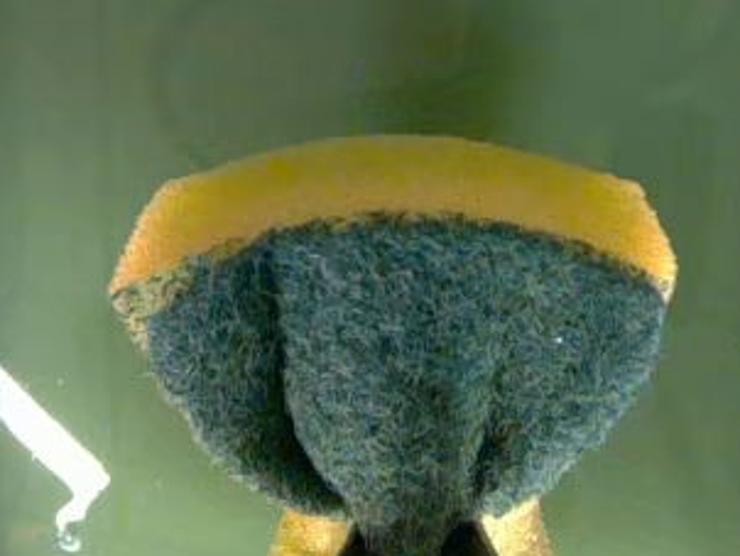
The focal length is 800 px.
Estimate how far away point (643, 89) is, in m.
0.11
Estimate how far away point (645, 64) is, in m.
0.11
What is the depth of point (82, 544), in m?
0.16
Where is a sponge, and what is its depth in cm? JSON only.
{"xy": [388, 292], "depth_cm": 8.0}
